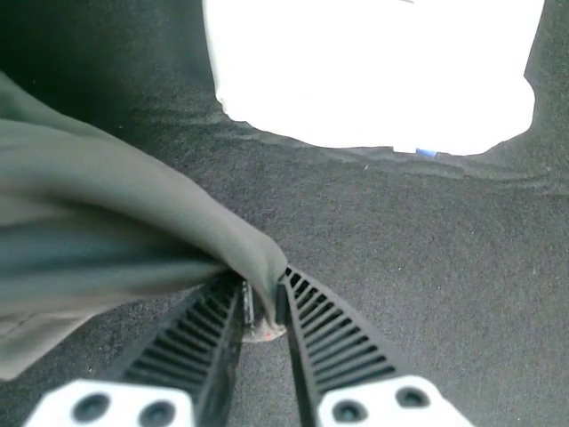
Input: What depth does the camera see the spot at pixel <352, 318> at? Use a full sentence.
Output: The spot at pixel <352, 318> sits 10.1 cm from the camera.
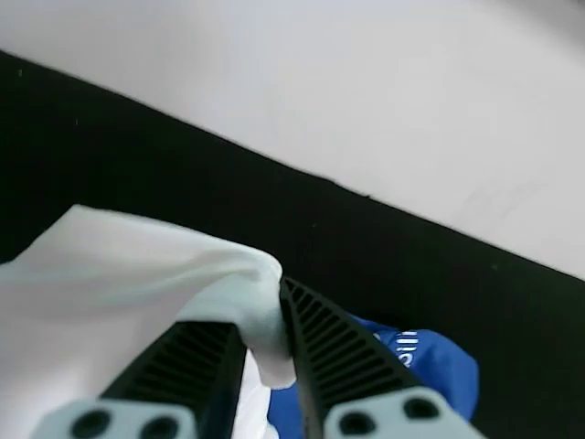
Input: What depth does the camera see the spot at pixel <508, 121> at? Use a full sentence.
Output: The spot at pixel <508, 121> sits 40.9 cm from the camera.
